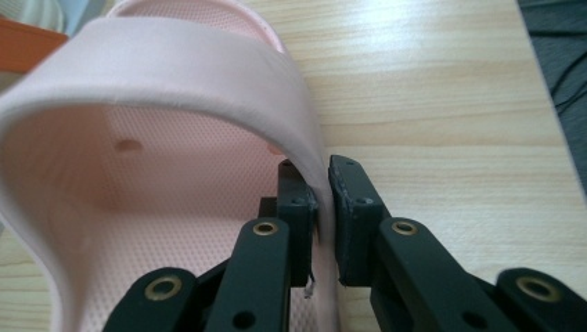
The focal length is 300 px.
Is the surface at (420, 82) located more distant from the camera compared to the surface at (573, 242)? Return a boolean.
true

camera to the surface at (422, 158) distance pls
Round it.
0.14m

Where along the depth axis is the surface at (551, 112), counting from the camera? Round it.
0.14m

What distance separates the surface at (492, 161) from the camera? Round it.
0.14m

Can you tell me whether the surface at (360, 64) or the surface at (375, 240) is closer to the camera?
the surface at (375, 240)

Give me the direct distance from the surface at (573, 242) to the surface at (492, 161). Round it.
0.04m

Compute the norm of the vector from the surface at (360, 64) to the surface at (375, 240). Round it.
0.13m

